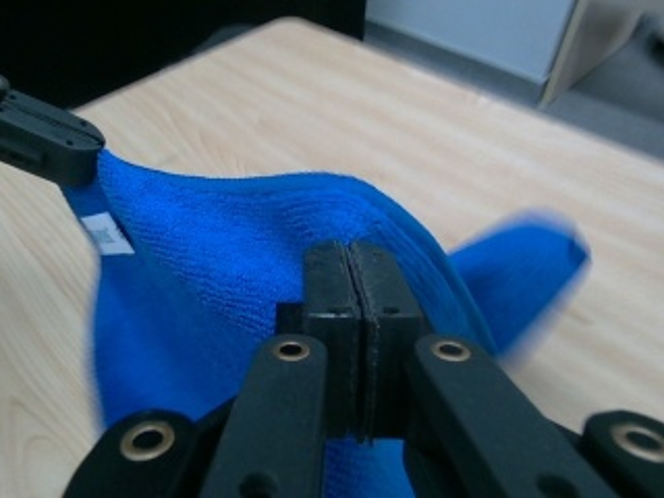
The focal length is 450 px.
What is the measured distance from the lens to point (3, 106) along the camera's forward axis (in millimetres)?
168

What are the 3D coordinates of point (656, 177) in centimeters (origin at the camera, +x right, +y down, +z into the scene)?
(26.0, -5.7, 37.6)

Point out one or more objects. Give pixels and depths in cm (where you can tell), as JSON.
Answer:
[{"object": "cloth", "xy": [206, 239]}, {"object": "small white label", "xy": [106, 231], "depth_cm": 17.8}]

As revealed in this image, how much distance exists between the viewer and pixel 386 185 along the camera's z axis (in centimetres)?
37.4

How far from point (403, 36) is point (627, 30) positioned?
76.7 cm

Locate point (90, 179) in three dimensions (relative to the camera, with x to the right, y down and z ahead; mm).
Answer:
(-100, -29, 181)

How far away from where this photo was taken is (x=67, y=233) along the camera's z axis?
344 millimetres

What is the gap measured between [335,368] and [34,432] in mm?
251

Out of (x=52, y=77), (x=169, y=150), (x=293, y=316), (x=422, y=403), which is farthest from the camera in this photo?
(x=52, y=77)

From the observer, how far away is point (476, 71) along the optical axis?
1.552 metres

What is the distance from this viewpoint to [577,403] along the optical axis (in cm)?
25.4

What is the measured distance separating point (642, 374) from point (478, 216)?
143 mm

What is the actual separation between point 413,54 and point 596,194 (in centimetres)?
146.2

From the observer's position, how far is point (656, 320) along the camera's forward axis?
0.947ft

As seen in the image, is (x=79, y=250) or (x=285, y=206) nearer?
(x=285, y=206)

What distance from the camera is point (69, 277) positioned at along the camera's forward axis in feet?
1.036

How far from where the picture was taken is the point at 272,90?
478 mm

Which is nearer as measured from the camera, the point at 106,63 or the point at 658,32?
the point at 106,63
